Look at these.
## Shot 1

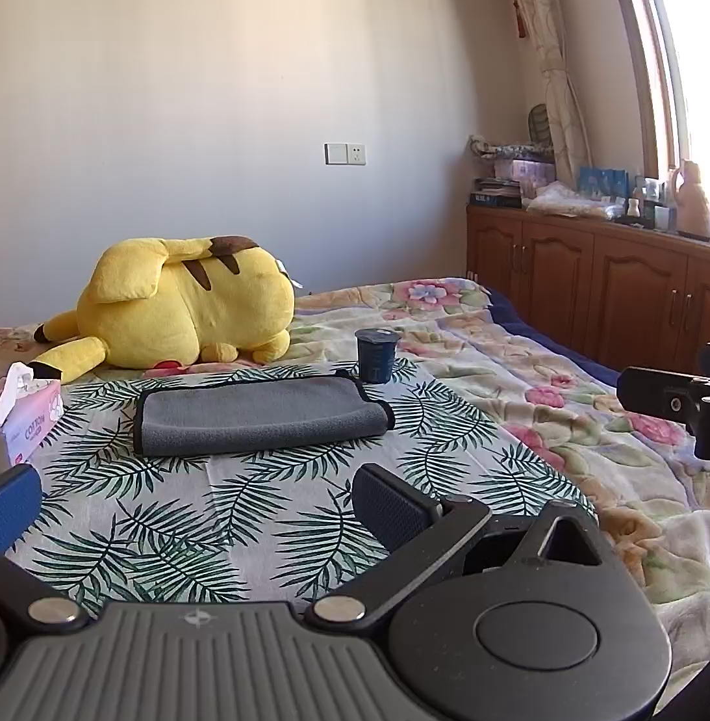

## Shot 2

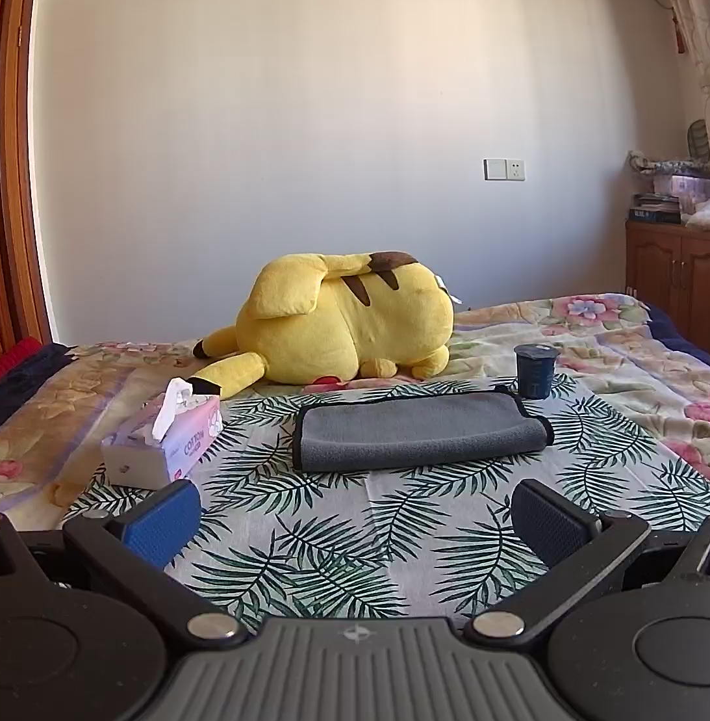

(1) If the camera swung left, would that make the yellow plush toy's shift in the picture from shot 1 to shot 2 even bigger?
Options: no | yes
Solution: yes
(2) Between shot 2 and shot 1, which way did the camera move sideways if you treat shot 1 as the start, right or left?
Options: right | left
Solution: left
